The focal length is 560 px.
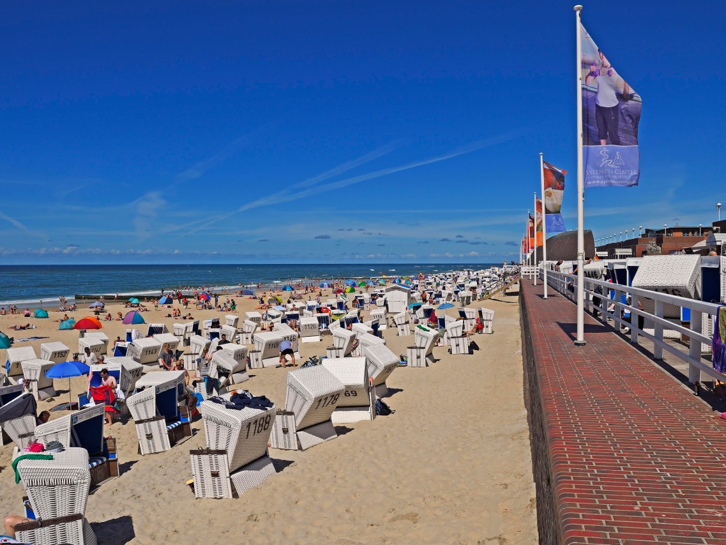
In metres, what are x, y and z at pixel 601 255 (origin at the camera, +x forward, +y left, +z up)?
(40.12, -17.36, 1.20)

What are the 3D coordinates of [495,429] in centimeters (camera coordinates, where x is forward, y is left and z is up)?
(984, -235, -279)

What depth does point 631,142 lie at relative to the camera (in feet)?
27.5

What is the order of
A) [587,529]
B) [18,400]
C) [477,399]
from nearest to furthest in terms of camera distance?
[587,529] < [18,400] < [477,399]

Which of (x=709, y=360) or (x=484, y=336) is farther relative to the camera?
(x=484, y=336)

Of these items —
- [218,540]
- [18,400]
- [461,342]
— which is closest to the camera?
[218,540]

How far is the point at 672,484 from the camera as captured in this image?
3.17 metres

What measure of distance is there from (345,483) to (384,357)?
5.19 meters

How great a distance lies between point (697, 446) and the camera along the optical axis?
381 centimetres

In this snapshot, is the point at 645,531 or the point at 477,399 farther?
the point at 477,399

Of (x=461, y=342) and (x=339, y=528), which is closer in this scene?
(x=339, y=528)

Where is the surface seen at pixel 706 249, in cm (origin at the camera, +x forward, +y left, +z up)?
(1930, -1206, 80)

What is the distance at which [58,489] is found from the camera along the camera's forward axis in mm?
6411

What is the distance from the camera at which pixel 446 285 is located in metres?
55.4

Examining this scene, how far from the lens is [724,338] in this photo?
4.72m

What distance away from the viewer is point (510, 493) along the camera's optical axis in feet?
22.4

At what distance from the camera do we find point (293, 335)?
1881cm

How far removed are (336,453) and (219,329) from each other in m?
14.4

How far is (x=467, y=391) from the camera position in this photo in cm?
1344

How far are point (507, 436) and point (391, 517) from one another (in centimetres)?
317

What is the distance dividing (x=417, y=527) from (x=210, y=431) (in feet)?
10.3

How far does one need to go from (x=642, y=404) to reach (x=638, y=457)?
1432mm

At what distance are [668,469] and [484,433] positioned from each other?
21.4 ft
